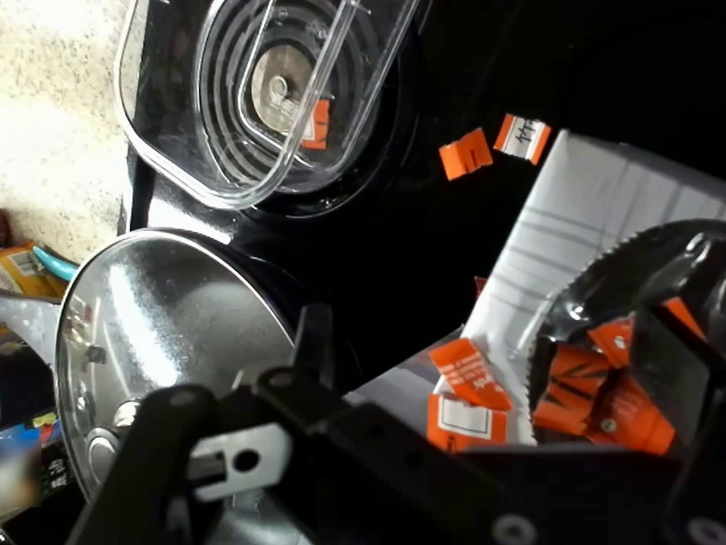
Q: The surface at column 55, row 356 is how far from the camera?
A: About 43.1 centimeters
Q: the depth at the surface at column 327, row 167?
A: About 34.5 centimeters
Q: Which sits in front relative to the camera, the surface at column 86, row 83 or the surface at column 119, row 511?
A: The surface at column 119, row 511
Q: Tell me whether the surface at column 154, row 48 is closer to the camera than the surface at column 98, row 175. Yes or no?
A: Yes
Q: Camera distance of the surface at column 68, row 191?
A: About 61.0 centimeters
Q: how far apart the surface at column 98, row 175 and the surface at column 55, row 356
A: About 22.1 centimeters
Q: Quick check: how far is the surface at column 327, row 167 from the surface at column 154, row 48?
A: About 18.7 centimeters
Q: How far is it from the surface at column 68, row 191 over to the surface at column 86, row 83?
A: About 11.9 centimeters
